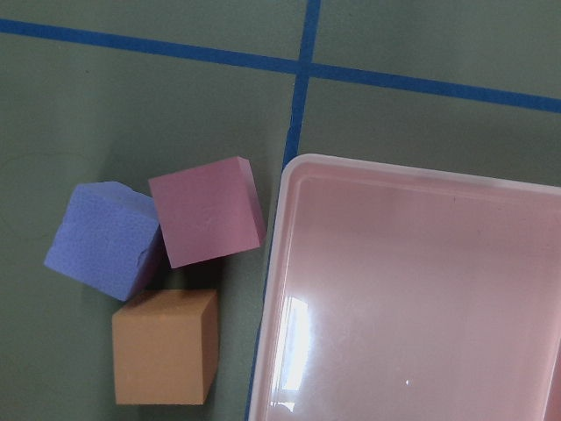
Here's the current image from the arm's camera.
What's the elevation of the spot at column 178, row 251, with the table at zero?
It's 5.7 centimeters up.
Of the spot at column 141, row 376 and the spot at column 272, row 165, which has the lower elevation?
It's the spot at column 272, row 165.
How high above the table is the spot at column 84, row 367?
It's 0.0 centimeters up.
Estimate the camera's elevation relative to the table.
It's 31.4 centimeters up.
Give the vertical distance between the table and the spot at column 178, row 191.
It's 5.6 centimeters up.
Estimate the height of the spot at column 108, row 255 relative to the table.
It's 5.6 centimeters up.
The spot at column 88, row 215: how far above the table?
It's 5.6 centimeters up.
